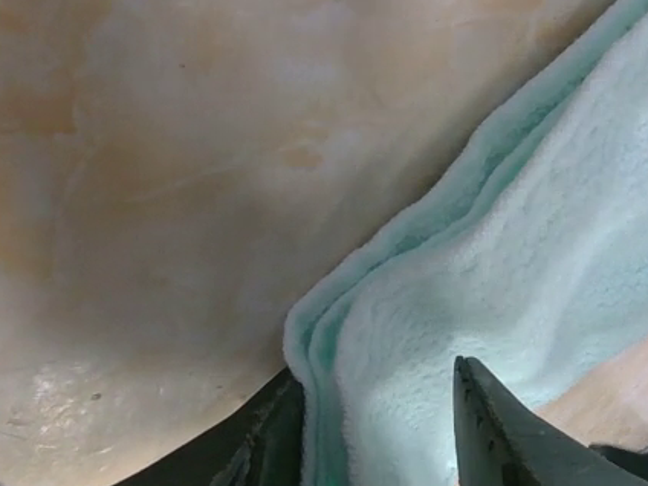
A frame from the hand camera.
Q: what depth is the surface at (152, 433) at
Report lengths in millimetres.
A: Roughly 136 millimetres.
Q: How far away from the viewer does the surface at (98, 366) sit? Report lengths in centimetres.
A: I'd say 11.6 centimetres.
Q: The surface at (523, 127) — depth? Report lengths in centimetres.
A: 13.3 centimetres.
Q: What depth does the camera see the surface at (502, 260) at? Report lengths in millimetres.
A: 142 millimetres or so.
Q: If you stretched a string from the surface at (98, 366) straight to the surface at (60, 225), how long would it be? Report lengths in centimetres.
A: I get 3.1 centimetres.
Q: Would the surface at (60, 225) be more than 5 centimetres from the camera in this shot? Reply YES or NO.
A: YES.
